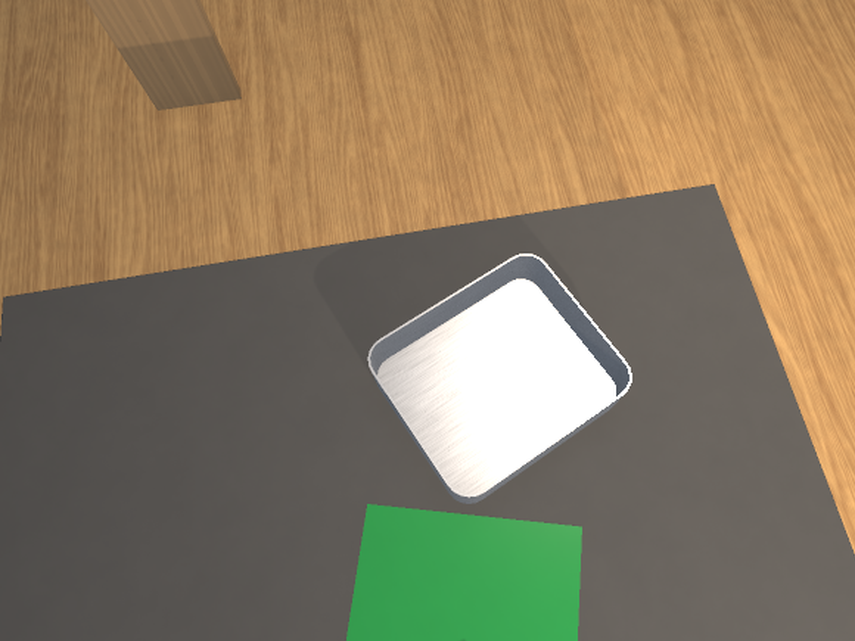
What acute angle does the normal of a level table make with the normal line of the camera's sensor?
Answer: About 23°.
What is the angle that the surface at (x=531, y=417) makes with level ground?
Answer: About 0°.
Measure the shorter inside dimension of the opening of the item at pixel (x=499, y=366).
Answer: About 24.6cm.
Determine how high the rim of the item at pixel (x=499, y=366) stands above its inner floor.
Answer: About 7.6cm.
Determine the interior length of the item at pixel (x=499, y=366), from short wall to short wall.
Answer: About 28.9cm.
